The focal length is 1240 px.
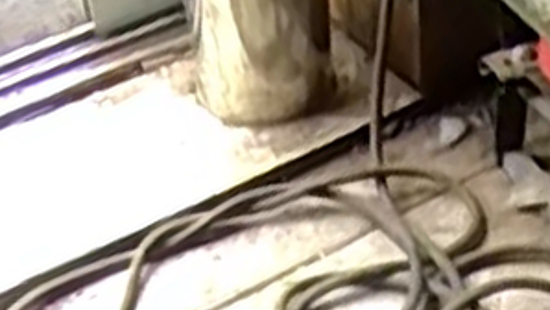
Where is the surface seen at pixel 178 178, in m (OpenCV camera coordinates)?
(-0.080, 0.019, 1.019)

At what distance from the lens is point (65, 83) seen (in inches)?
44.05

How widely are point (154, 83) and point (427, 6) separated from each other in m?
0.264

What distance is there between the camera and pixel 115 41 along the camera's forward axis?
1.146 metres

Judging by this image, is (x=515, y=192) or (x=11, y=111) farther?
(x=11, y=111)

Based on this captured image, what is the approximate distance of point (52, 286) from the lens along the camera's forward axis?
0.941m

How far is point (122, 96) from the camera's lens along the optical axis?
3.677ft

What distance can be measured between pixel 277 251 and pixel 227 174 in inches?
3.36

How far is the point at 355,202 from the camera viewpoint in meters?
0.997

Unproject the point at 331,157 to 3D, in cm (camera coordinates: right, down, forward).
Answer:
(4.7, 0.2, 103.1)

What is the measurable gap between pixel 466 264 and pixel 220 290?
0.619 feet

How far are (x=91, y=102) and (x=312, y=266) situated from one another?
28.7cm

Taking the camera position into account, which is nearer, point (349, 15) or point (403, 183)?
point (403, 183)

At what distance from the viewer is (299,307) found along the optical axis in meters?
0.917

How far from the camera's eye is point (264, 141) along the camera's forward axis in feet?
3.475

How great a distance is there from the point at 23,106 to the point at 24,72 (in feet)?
0.128

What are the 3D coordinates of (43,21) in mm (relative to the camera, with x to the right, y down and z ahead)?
(-224, -130, 1199)

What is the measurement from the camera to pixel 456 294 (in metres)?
0.896

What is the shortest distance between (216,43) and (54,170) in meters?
0.176

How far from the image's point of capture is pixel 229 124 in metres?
1.072

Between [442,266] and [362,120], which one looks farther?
[362,120]
